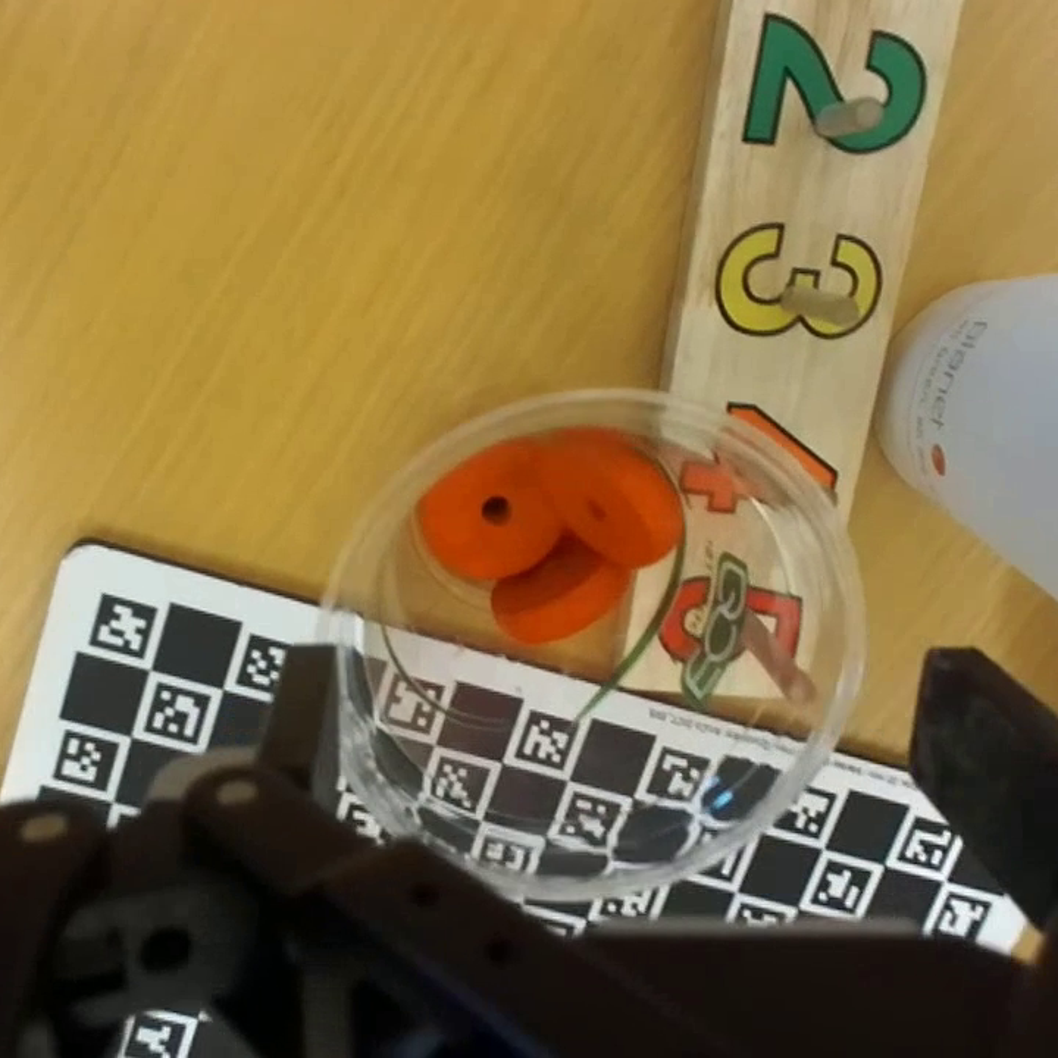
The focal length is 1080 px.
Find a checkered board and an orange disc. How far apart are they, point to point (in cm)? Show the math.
Checkered board: at (165, 641), depth ≈ 28.5 cm
Orange disc: at (485, 512), depth ≈ 26.9 cm
Gap in the image plane ≈ 9.0 cm
Depth gap = 28.5 - 26.9 = 1.6 cm
Straight-line distance = √(gap in the image plane² + depth gap²) = √(9.0² + 1.6²) = 9.1 cm
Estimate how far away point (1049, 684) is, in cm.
31.2
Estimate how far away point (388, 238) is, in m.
0.267
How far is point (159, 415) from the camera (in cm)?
27.6
